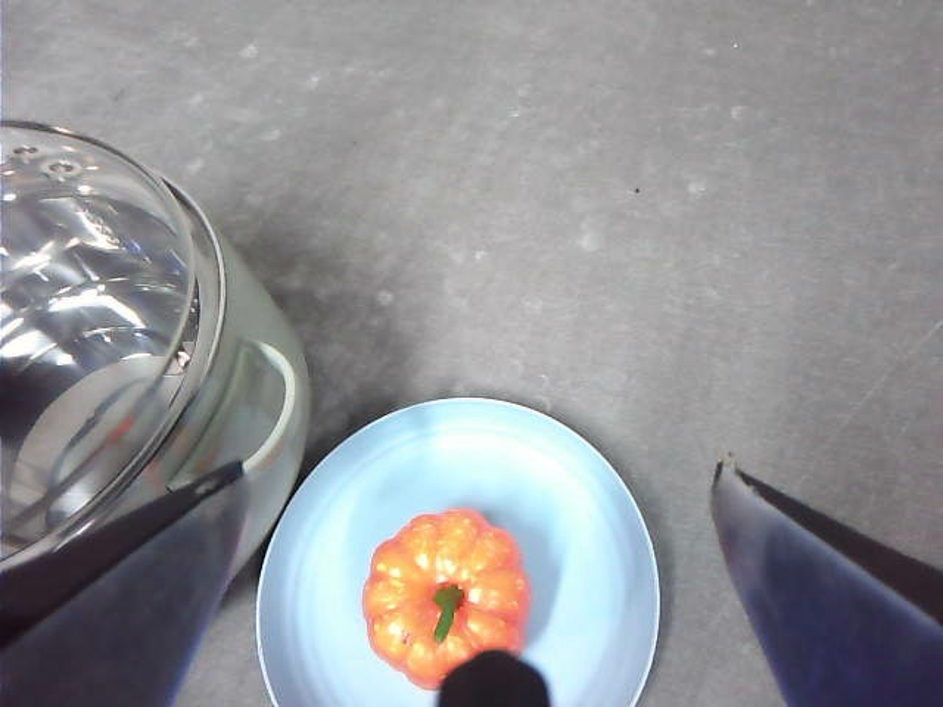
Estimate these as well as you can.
(1) Is the lid at x=99, y=310 too far for the gripper's fingertips, given they can travel 8.5 inches at most?
Solution: yep
(2) Reply with right or left: which side of the lid at x=99, y=310 is the blue plate at x=495, y=457 on in the image?
Solution: right
